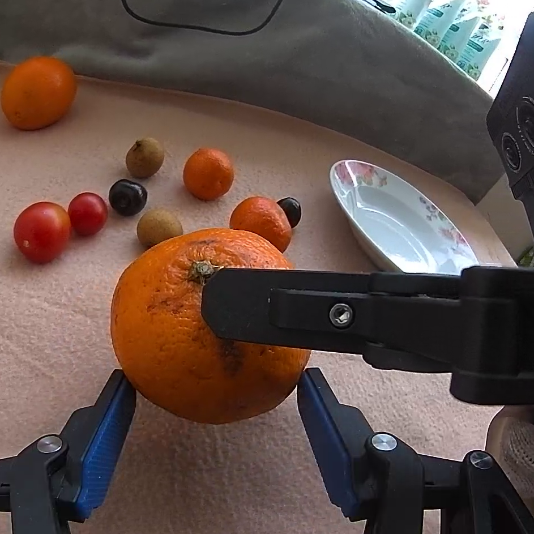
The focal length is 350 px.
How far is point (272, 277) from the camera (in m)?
0.083
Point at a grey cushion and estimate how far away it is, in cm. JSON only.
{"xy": [225, 39], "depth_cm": 28.7}
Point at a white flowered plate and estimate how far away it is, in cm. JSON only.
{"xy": [398, 221], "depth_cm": 31.6}
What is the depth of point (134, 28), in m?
0.273
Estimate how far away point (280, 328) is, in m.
0.079
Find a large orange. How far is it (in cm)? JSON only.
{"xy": [188, 327], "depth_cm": 9.7}
